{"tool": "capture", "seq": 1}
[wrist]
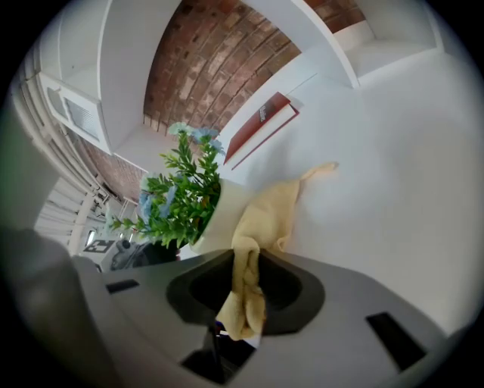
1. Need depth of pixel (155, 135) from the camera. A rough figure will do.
507 millimetres
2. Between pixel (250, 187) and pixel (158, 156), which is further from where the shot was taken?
Pixel (158, 156)
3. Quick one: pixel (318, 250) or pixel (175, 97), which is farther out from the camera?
Pixel (175, 97)
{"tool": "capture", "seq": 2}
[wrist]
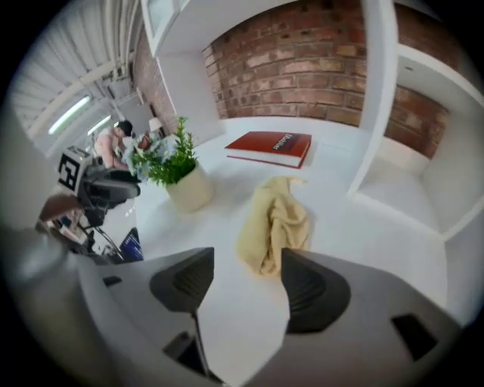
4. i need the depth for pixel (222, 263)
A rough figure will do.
156 millimetres
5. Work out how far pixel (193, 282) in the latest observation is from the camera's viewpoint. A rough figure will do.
60 millimetres
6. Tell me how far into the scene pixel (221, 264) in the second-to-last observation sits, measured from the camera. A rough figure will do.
79 millimetres
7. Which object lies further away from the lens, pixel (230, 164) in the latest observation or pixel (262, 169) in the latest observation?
Pixel (230, 164) in the latest observation
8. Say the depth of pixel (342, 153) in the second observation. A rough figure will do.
291 millimetres
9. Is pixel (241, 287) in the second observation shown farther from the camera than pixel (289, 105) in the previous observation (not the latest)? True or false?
False
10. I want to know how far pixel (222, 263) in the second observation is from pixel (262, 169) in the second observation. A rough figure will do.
242 millimetres
